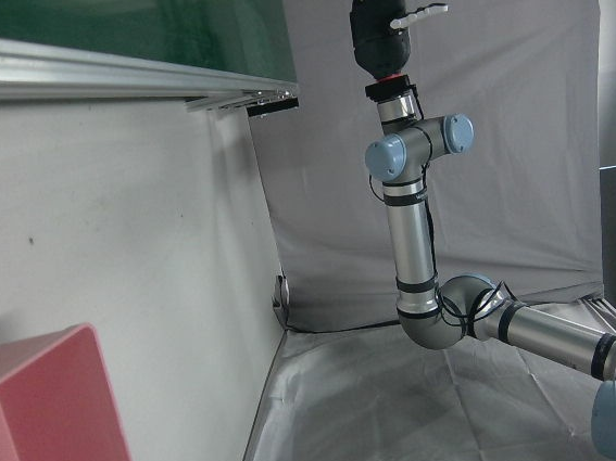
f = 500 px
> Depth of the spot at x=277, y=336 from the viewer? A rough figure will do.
54 in.
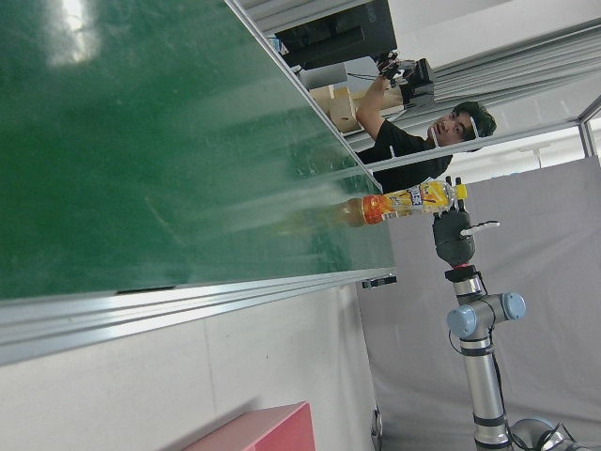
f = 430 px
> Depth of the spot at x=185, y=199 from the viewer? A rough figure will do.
10 in.
